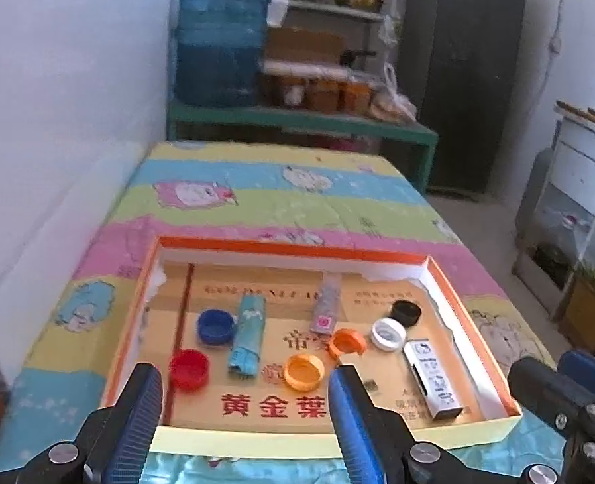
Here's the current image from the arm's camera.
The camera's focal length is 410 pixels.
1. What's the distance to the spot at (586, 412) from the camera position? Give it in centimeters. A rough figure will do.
I'd say 10 centimeters.
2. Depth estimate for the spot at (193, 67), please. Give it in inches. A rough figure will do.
Its depth is about 42 inches.
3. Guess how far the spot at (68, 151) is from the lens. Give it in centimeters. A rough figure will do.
Around 36 centimeters.
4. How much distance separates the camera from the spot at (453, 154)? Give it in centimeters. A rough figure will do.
That's 225 centimeters.
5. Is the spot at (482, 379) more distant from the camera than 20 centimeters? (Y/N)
Y
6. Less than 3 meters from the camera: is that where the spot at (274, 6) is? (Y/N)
Y
